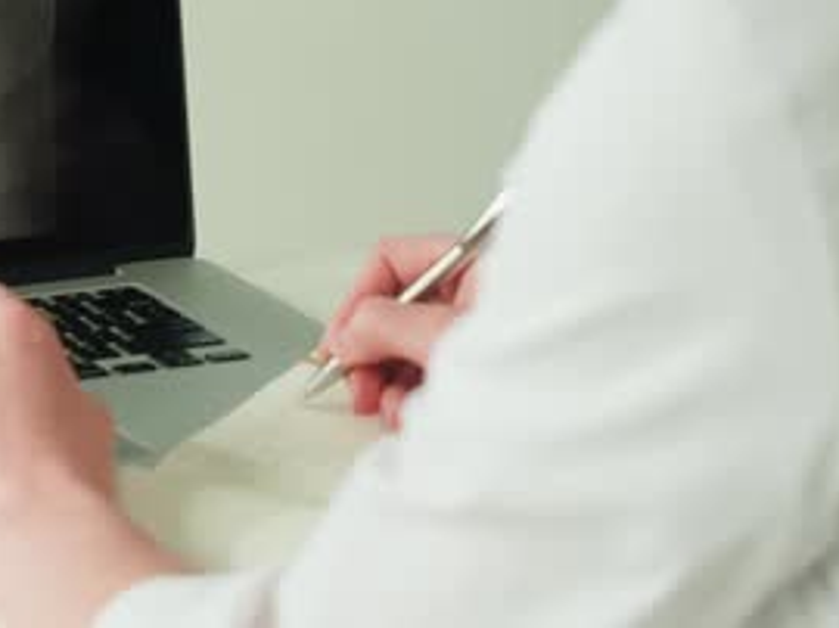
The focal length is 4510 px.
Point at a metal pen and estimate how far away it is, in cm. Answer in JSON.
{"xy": [424, 284], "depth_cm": 164.6}
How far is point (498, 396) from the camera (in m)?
1.20
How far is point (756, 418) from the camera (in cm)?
117.4
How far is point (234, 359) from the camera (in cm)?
167.7
